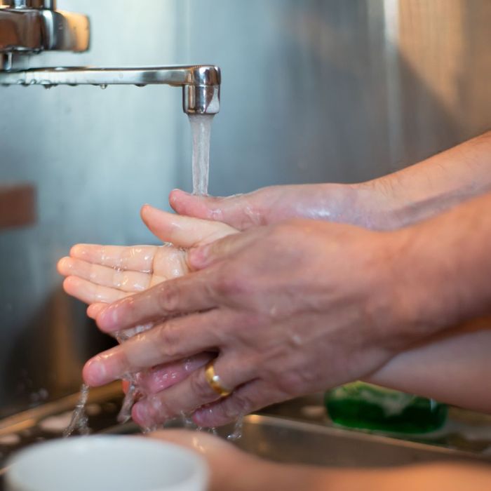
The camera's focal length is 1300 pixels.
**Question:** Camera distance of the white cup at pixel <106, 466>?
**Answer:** 55.7cm

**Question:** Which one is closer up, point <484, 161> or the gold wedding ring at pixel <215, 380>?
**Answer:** the gold wedding ring at pixel <215, 380>

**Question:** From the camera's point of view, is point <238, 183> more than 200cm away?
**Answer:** nope

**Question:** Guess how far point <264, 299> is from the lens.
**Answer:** 67.8cm

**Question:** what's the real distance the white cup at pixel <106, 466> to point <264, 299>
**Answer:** 15.5cm

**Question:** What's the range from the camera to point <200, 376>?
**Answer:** 72.6cm

